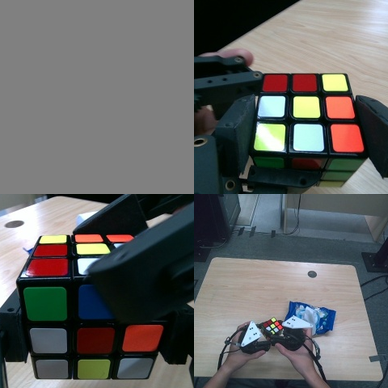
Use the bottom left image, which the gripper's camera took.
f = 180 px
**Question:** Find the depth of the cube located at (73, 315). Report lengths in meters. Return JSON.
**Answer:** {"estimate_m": 0.069}

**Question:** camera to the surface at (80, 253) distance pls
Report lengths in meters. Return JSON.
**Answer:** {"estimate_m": 0.073}

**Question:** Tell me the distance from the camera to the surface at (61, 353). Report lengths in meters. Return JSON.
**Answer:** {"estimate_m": 0.078}

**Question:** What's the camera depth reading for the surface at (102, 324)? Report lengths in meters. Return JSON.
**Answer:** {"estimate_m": 0.073}

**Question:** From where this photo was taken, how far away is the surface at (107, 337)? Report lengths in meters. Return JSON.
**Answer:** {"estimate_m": 0.076}

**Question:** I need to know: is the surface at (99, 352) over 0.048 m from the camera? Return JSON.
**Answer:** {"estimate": true}

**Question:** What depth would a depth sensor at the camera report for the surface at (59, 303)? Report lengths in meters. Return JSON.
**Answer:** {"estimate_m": 0.066}

